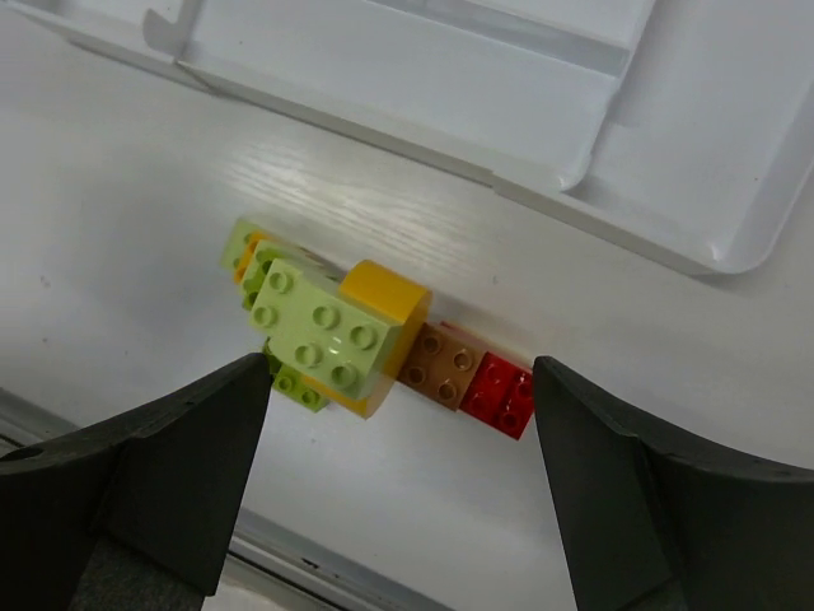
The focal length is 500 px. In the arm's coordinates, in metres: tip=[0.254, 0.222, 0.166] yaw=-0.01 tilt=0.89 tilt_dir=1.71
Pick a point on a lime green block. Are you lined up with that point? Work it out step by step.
Lime green block: at (335, 340)
Going straight down, the gripper lands at: (439, 344)
Offset right in the image ≈ -0.029 m
Offset up in the image ≈ 0.005 m
Image right, in the arm's axes = (cos(yaw), sin(yaw)) = (cos(-0.01), sin(-0.01)) = (1.000, -0.010)
Image up, in the arm's axes = (-sin(yaw), cos(yaw)) = (0.010, 1.000)
Move = offset right · image right + offset up · image up = -0.029 · (1.000, -0.010) + 0.005 · (0.010, 1.000) = (-0.029, 0.005) m
Target = tip + move = (0.254, 0.222) + (-0.029, 0.005) = (0.225, 0.227) m
Length of the move = √((-0.029)² + 0.005²) = 0.029 m
Lined up (within 0.02 m)? 0.029 ≥ 0.02, so no
